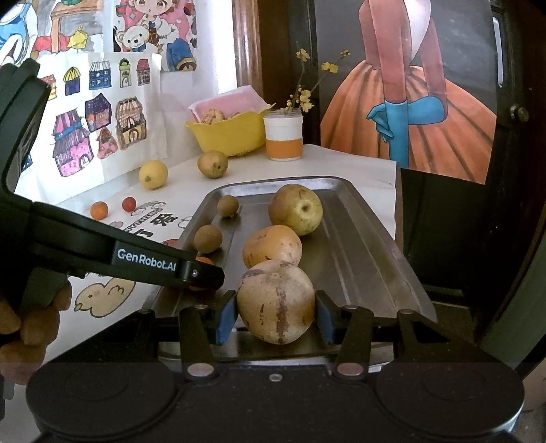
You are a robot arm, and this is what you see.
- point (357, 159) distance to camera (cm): 52
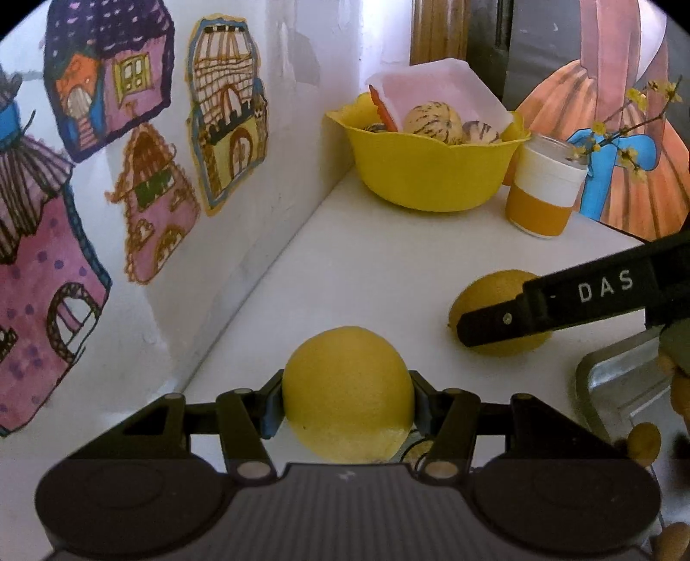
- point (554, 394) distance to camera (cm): 17
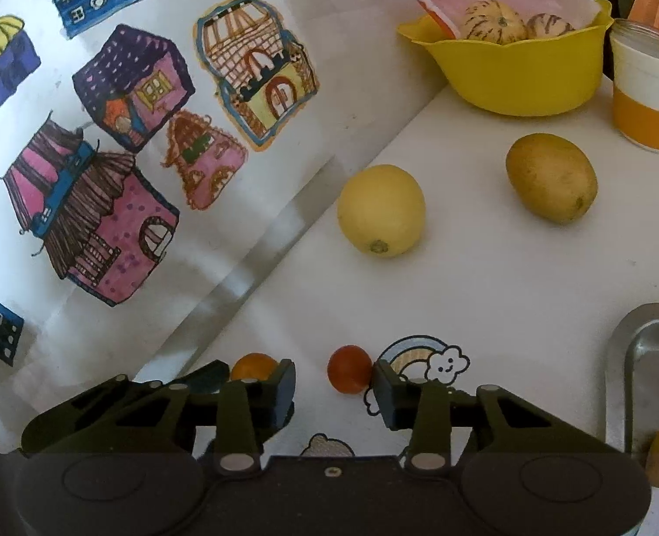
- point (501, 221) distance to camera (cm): 19
